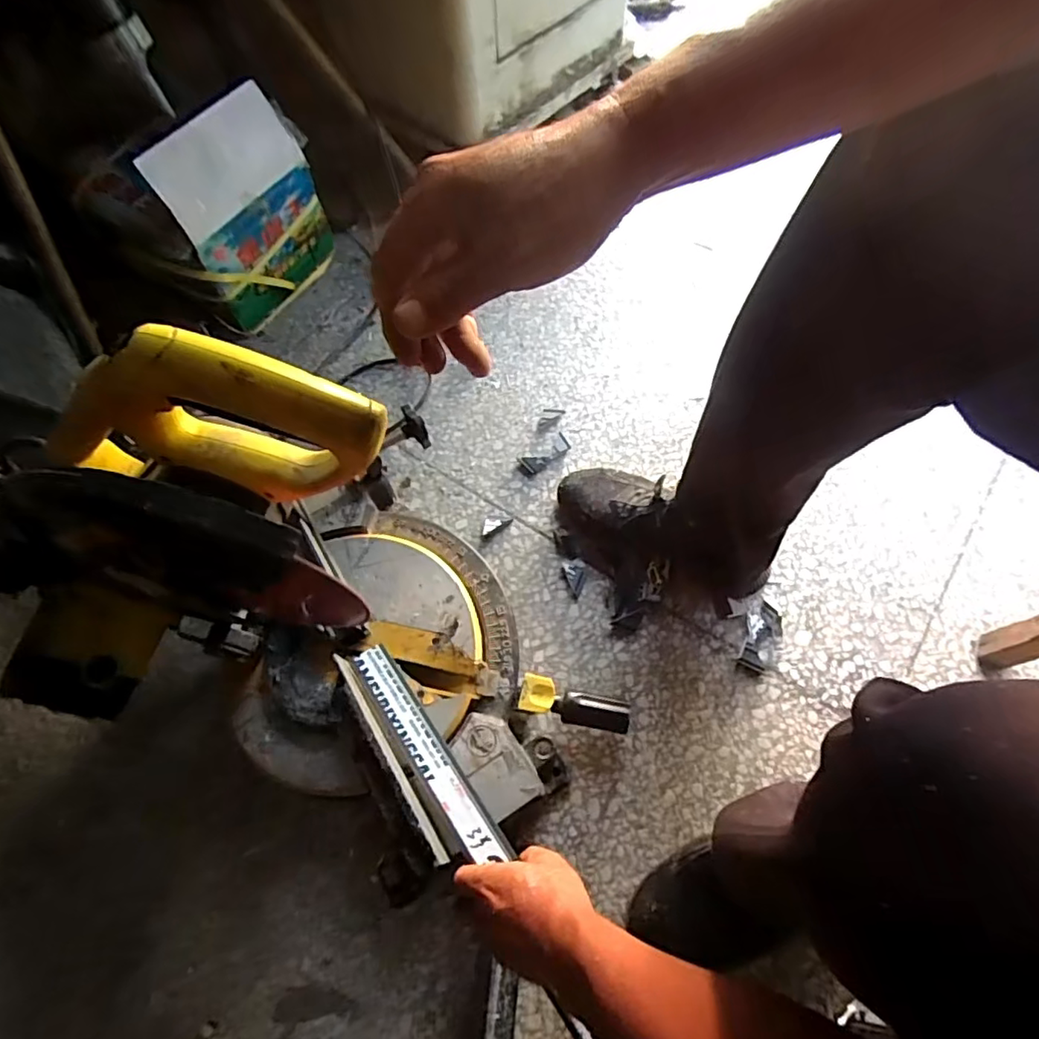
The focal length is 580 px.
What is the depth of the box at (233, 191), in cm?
82.7
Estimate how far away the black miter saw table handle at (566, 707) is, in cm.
60.4
